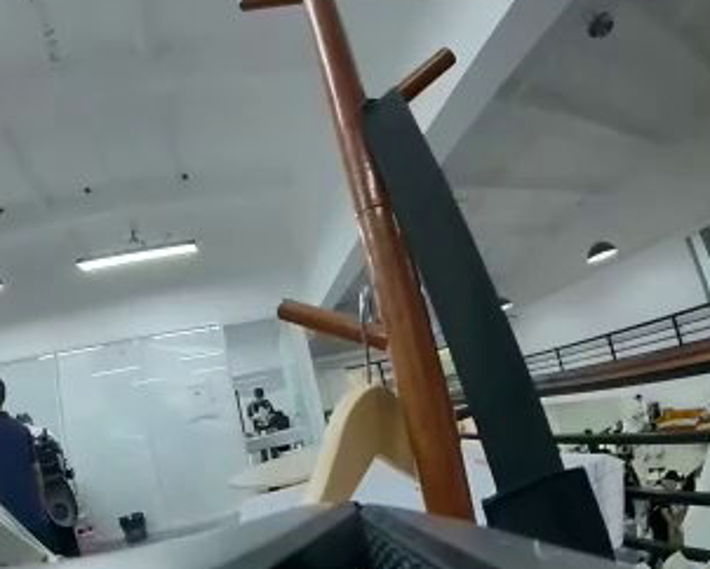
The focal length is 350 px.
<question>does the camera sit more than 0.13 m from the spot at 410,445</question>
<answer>Yes.</answer>
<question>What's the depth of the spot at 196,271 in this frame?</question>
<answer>4.51 m.</answer>
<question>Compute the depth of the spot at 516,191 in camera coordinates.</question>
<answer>4.94 m.</answer>
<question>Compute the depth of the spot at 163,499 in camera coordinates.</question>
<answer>3.32 m.</answer>
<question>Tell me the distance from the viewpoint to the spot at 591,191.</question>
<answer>4.98 m.</answer>
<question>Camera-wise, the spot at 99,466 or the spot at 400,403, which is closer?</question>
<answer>The spot at 400,403.</answer>
